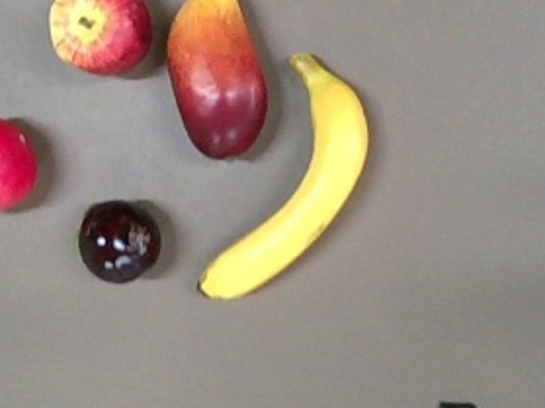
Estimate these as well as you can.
Q1. How far does pixel x=102, y=405 sit from pixel x=163, y=79? Answer in mm.
A1. Best guess: 262 mm.

Q2. What's the as-the-crow-flies distance from pixel x=208, y=282 to pixel x=432, y=344? Answer in mm.
A2. I get 170 mm.

Q3. Depth check: is pixel x=217, y=116 in front of pixel x=102, y=405 from the camera's point of view?
A3. Yes.

Q4. What's the camera's distance to pixel x=208, y=282? Answer in mm.
A4. Its depth is about 551 mm.

